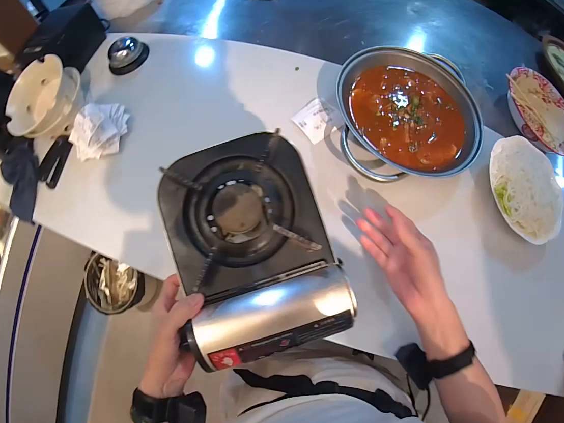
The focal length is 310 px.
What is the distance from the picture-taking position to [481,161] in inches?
18.87

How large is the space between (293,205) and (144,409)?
295 mm

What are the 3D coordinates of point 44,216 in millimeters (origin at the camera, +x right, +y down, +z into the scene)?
(-459, -6, 480)

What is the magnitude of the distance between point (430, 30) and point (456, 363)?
2.379 feet

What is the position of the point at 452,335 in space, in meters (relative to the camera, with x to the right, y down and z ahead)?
(0.204, 0.141, 0.311)

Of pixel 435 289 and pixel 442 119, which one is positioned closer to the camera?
pixel 435 289

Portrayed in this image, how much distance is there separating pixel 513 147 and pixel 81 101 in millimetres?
818

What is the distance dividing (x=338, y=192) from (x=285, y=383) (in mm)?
293

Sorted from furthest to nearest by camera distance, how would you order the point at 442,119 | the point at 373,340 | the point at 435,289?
the point at 442,119, the point at 373,340, the point at 435,289

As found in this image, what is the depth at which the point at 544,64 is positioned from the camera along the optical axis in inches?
22.91

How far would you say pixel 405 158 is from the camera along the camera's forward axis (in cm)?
45.5

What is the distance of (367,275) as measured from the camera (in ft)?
1.464

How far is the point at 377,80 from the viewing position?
496 mm

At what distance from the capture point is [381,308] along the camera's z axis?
43.3cm

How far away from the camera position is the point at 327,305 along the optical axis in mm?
310

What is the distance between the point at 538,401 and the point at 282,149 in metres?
1.376

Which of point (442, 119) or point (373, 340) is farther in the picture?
point (442, 119)

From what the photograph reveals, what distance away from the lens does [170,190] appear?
0.332 meters

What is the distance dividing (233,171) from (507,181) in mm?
444

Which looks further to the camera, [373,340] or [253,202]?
[373,340]

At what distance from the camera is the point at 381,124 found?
0.470 m

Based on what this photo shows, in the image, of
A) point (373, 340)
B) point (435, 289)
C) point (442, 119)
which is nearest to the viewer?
point (435, 289)

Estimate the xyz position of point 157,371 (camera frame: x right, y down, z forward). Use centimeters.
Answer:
(-13.9, 17.1, 29.1)
